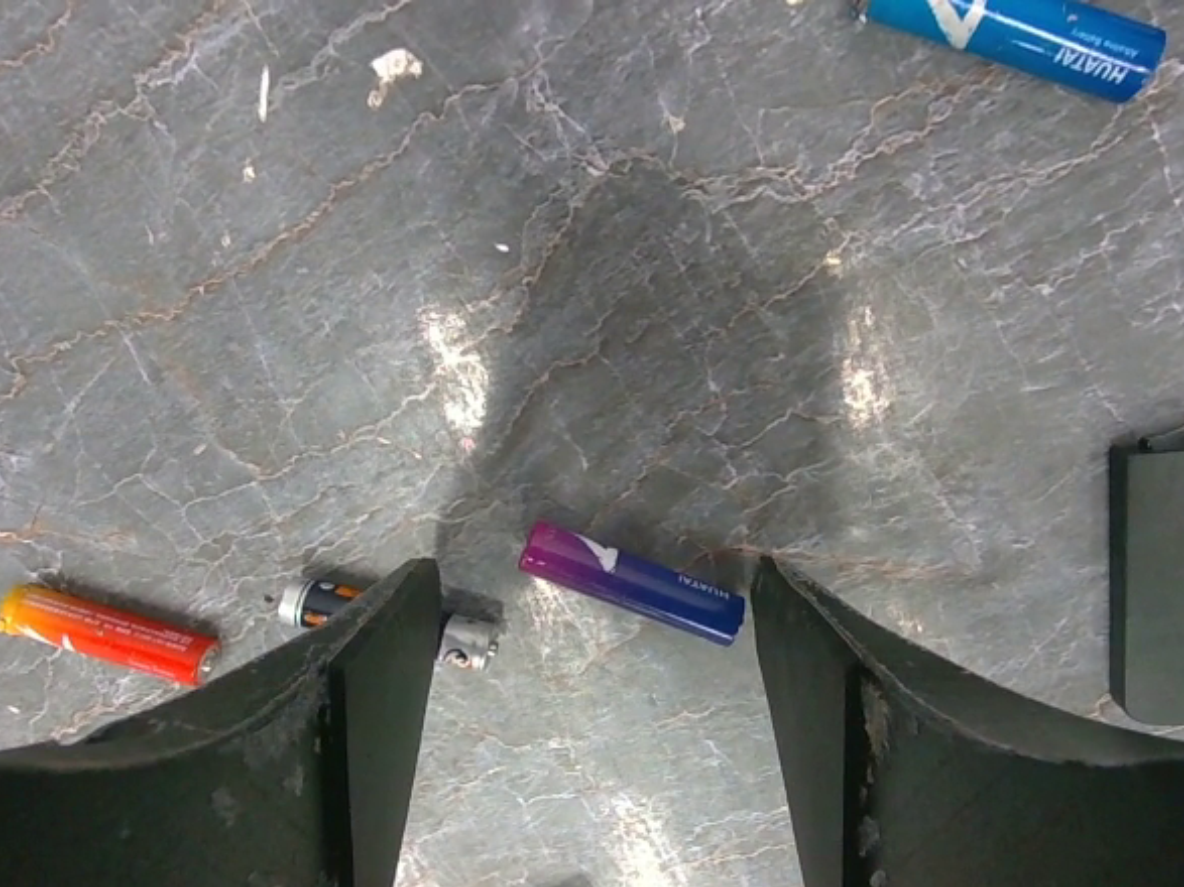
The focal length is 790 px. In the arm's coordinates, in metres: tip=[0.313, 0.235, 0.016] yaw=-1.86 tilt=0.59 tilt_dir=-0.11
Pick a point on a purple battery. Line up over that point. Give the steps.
Purple battery: at (557, 555)
Spot straight below the gripper: (593, 581)
Offset right in the image ≈ -0.006 m
Offset up in the image ≈ 0.007 m
Image right, in the arm's axes = (cos(yaw), sin(yaw)) = (cos(-1.86), sin(-1.86)) = (-0.285, -0.958)
Image up, in the arm's axes = (-sin(yaw), cos(yaw)) = (0.958, -0.285)
Move = offset right × image right + offset up × image up = -0.006 × (-0.285, -0.958) + 0.007 × (0.958, -0.285) = (0.008, 0.004) m
New position = tip + move = (0.313, 0.235) + (0.008, 0.004) = (0.321, 0.239) m
Length of the move = √(0.008² + 0.004²) = 0.009 m
Lined up before the move (within 0.02 m)? 0.009 < 0.02, so yes
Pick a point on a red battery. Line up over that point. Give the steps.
Red battery: at (37, 613)
Spot straight below the gripper: (593, 581)
Offset right in the image ≈ -0.115 m
Offset up in the image ≈ -0.010 m
Image right, in the arm's axes = (cos(yaw), sin(yaw)) = (cos(-1.86), sin(-1.86)) = (-0.285, -0.958)
Image up, in the arm's axes = (-sin(yaw), cos(yaw)) = (0.958, -0.285)
Move = offset right × image right + offset up × image up = -0.115 × (-0.285, -0.958) + (-0.010) × (0.958, -0.285) = (0.023, 0.113) m
New position = tip + move = (0.313, 0.235) + (0.023, 0.113) = (0.336, 0.348) m
Length of the move = √(0.023² + 0.113²) = 0.115 m
Lined up before the move (within 0.02 m)? 0.115 ≥ 0.02, so no
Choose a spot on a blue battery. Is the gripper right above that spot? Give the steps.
Blue battery: at (1078, 45)
Spot straight below the gripper: (593, 581)
Offset right in the image ≈ 0.071 m
Offset up in the image ≈ 0.088 m
Image right, in the arm's axes = (cos(yaw), sin(yaw)) = (cos(-1.86), sin(-1.86)) = (-0.285, -0.958)
Image up, in the arm's axes = (-sin(yaw), cos(yaw)) = (0.958, -0.285)
Move = offset right × image right + offset up × image up = 0.071 × (-0.285, -0.958) + 0.088 × (0.958, -0.285) = (0.064, -0.093) m
New position = tip + move = (0.313, 0.235) + (0.064, -0.093) = (0.377, 0.142) m
Length of the move = √(0.064² + (-0.093)²) = 0.113 m
Lined up (within 0.02 m)? 0.113 ≥ 0.02, so no
